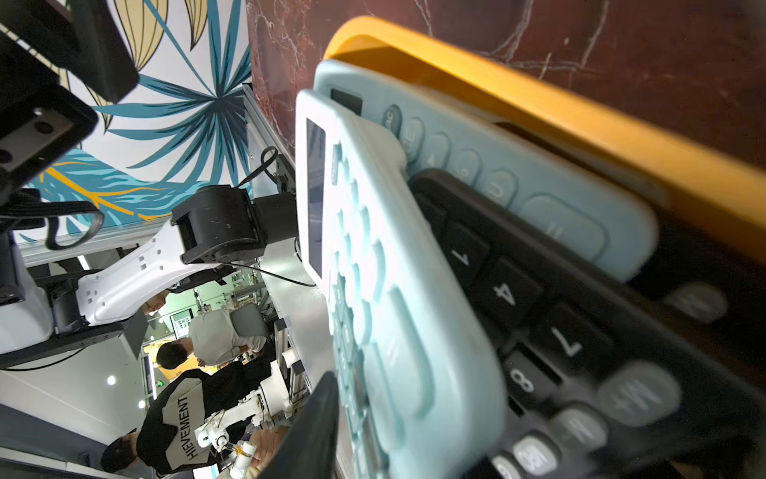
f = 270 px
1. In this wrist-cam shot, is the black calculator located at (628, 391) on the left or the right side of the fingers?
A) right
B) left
A) right
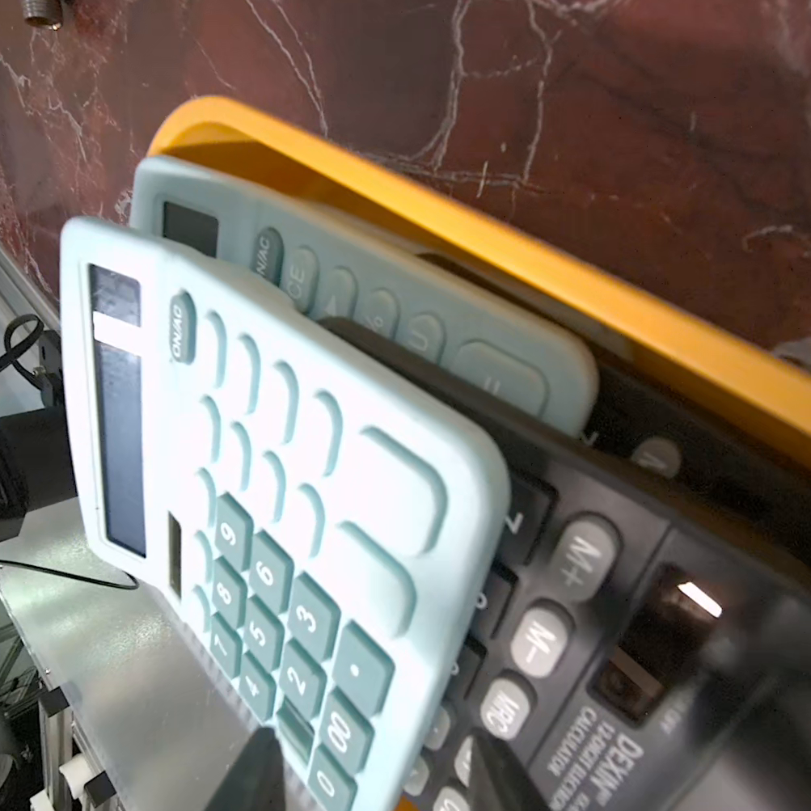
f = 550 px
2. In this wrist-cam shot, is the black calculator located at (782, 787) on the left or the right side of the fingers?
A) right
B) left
A) right
